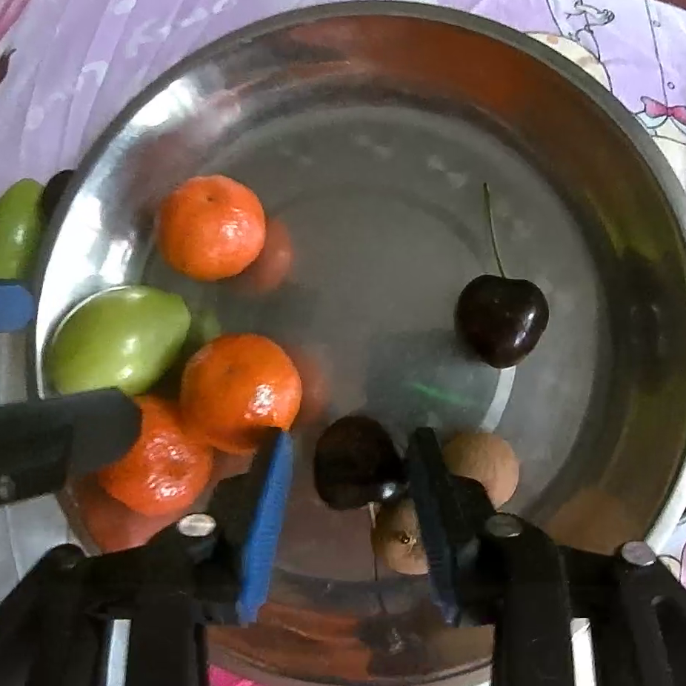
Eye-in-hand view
**Let me know whether the dark fruit at <358, 465> exceeds 4 cm in width. True or false?**
false

**Between the dark fruit at <358, 465> and the steel bowl at <370, 121>, which is further from where the shot was taken?**
the steel bowl

